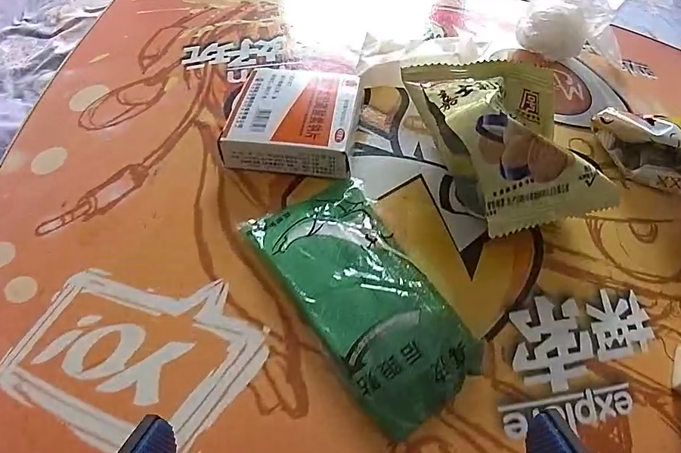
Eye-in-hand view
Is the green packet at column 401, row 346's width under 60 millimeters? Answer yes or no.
Yes
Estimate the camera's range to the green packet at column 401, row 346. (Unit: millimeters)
137 millimeters
